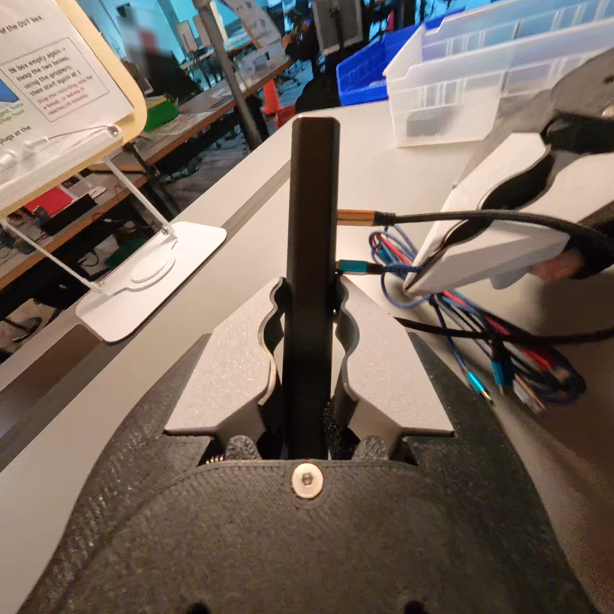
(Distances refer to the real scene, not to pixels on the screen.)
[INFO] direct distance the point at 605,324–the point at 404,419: 8.8 inches
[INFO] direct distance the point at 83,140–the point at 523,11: 25.3 inches
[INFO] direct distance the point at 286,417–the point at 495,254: 4.8 inches
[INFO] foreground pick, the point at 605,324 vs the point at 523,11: the point at 605,324
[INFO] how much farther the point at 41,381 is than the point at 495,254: 8.1 inches
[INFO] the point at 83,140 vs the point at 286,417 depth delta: 7.6 inches
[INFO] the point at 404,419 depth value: 2.6 inches
